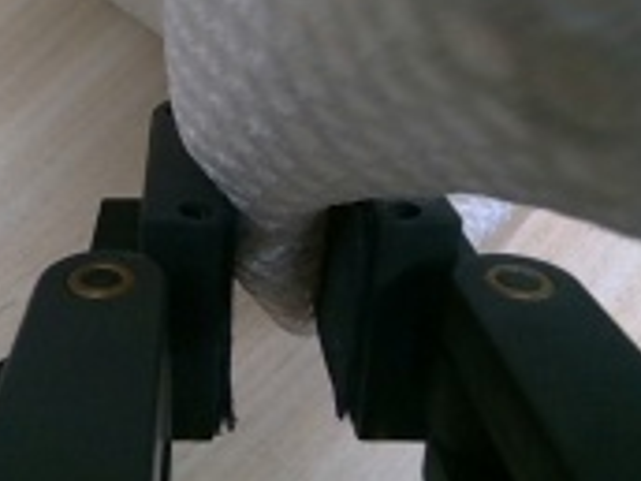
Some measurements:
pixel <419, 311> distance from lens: 8.4 centimetres
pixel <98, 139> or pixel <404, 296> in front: pixel <404, 296>
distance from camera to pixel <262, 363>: 14.2 centimetres
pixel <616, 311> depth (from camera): 15.6 centimetres
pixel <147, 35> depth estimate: 14.9 centimetres
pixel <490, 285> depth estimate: 7.8 centimetres
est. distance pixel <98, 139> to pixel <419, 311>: 8.2 centimetres
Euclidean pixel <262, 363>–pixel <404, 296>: 6.4 centimetres
